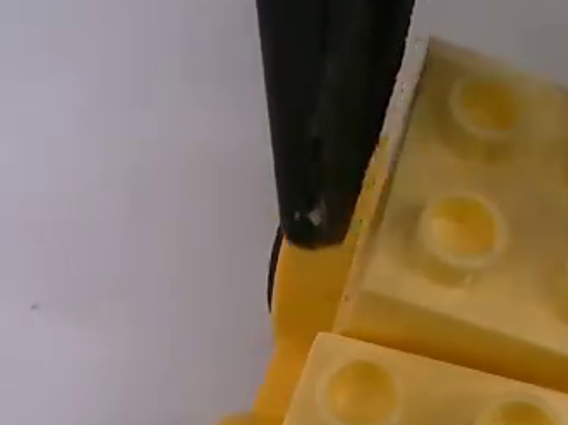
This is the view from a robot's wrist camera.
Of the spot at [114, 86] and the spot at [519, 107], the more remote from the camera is the spot at [114, 86].
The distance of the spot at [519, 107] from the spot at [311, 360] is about 3.9 cm.
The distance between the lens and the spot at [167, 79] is 15.9 cm.
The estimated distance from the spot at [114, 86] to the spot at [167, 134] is 2.0 cm.
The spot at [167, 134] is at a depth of 15.0 cm.
